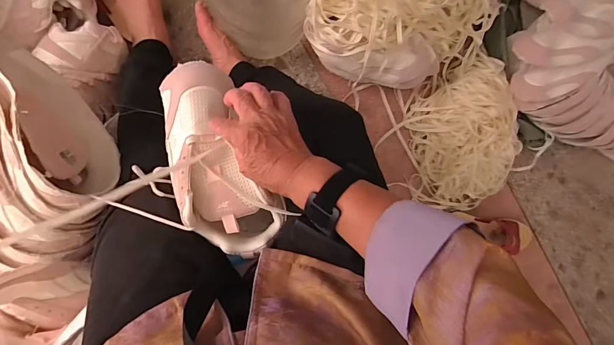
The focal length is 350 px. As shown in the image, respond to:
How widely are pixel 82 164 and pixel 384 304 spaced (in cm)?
46.3

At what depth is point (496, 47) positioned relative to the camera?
2.701 feet

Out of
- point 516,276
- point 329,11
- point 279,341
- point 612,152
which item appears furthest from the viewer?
point 612,152

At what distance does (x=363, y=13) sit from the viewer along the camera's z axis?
593 mm

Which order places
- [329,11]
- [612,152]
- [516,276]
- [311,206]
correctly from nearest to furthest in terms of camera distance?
[516,276] → [311,206] → [329,11] → [612,152]

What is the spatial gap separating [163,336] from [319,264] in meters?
0.166

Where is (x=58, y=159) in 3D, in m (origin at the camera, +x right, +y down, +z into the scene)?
(-0.326, -0.017, 0.467)

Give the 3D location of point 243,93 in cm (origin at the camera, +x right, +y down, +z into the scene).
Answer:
(-6.7, -8.4, 37.5)

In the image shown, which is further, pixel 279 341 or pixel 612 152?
pixel 612 152

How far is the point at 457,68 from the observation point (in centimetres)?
81.6

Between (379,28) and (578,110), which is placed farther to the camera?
(578,110)

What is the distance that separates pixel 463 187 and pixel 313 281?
571 millimetres

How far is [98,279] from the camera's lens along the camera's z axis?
39.8 cm

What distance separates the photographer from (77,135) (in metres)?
0.509

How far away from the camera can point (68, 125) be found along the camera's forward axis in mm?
500

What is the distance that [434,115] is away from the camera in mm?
786

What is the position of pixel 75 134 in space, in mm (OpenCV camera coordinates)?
(-329, -53, 507)

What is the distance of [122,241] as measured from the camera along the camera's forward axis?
0.398 metres

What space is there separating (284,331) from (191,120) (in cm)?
25.2

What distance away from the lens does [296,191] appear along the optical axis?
34.6cm

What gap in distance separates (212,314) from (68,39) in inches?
21.25

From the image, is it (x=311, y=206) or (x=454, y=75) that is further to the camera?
(x=454, y=75)

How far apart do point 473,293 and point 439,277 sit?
0.025 metres
